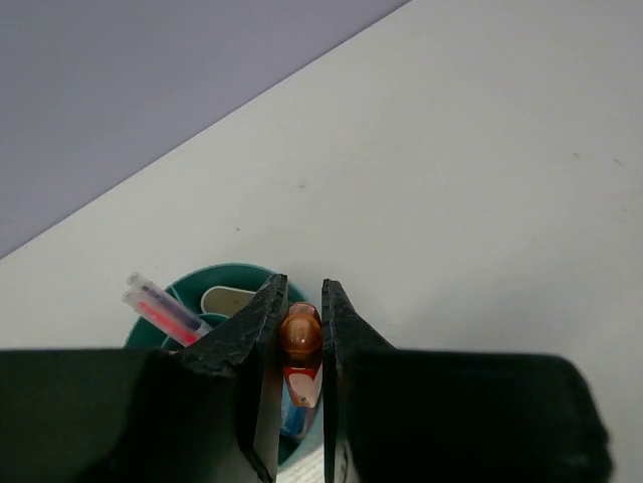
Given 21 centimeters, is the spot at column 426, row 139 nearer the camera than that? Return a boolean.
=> false
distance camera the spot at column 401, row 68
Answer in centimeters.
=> 47.3 centimeters
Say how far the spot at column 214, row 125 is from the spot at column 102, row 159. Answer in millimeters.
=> 131 millimeters
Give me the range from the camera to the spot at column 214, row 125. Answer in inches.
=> 18.9 inches
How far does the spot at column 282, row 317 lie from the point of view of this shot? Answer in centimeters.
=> 11.3 centimeters
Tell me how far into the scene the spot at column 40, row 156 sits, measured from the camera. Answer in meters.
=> 0.387 meters
